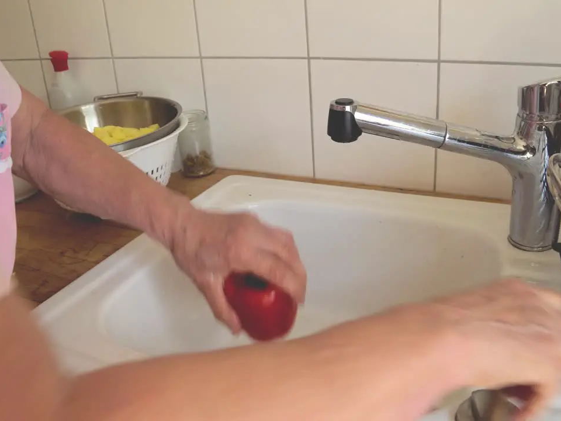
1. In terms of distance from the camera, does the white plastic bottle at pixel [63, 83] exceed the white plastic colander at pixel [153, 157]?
Yes.
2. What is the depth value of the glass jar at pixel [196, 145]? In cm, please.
The camera is 159.4 cm from the glass jar at pixel [196, 145].
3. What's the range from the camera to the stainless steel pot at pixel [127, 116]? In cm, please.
161.7 cm, roughly.
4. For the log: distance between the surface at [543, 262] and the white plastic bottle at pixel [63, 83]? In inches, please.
About 38.1 in.
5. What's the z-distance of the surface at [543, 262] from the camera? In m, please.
1.218 m, roughly.
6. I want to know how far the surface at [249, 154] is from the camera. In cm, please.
The camera is 158.9 cm from the surface at [249, 154].
